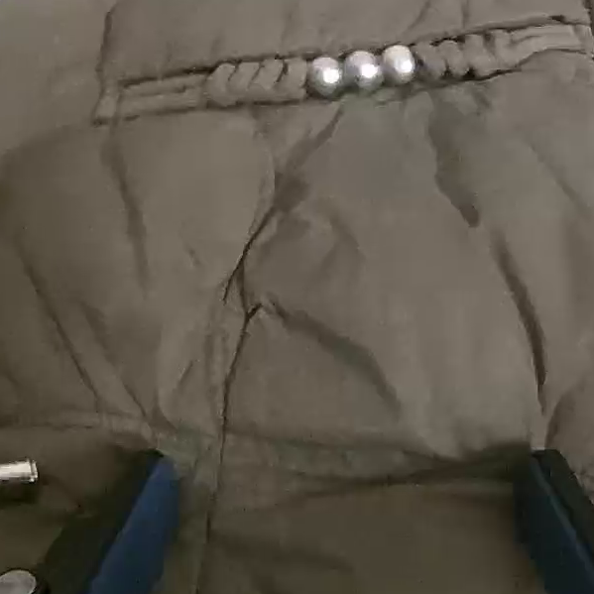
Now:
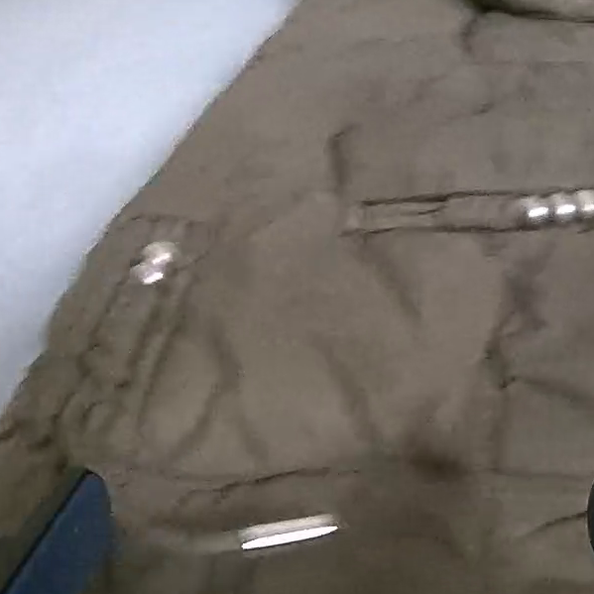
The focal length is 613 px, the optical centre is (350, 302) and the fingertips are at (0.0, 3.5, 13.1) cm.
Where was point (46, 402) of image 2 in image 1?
out of view
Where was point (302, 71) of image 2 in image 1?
out of view
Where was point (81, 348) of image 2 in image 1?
out of view
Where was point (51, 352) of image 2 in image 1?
out of view
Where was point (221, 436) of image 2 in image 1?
out of view
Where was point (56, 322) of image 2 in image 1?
out of view
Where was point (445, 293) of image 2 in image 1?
[195, 191]
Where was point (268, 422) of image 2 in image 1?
out of view
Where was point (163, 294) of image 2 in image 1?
out of view
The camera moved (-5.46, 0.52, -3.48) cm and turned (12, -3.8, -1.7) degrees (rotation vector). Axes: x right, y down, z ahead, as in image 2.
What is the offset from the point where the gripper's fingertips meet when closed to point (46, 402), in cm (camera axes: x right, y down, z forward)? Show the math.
In image 1: out of view, so can't triangulate
Estimated depth ≈ 14.3 cm
Right of the camera ≈ -7.9 cm
Down from the camera ≈ 2.6 cm
From the fingertips = (right, down, depth) - fingertips = (-7.9, 2.6, 14.3) - (0.0, 3.5, 13.1) = (-7.9, -0.9, 1.2) cm
Would the fingertips close on that exact spot? no
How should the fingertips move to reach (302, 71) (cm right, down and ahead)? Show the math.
In image 1: out of view, so can't triangulate
Estimated depth ≈ 24.8 cm
Right of the camera ≈ -2.0 cm
Down from the camera ≈ -9.9 cm
From the fingertips = (right, down, depth) - fingertips = (-2.0, -9.9, 24.8) - (0.0, 3.5, 13.1) = (-2.0, -13.4, 11.7) cm
Would the fingertips close on that exact spot? no
